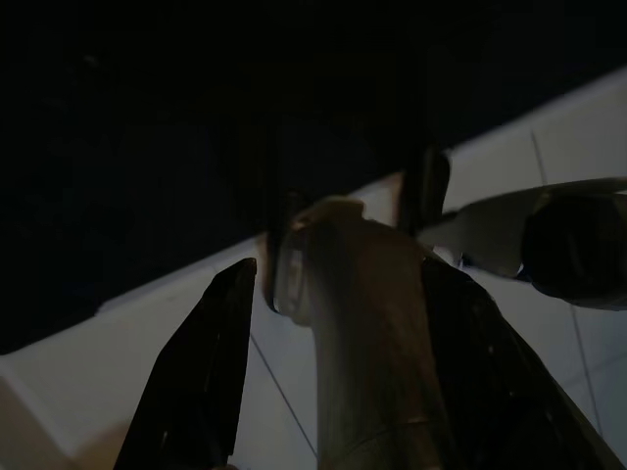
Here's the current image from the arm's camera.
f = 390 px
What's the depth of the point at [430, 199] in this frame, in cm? 59.0 cm
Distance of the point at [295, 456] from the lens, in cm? 67.2 cm
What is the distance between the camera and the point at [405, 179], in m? 0.608 m
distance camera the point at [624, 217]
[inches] 10.0 in
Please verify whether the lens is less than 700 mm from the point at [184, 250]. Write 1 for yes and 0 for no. 1
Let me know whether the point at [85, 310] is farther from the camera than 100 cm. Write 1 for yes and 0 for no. 0
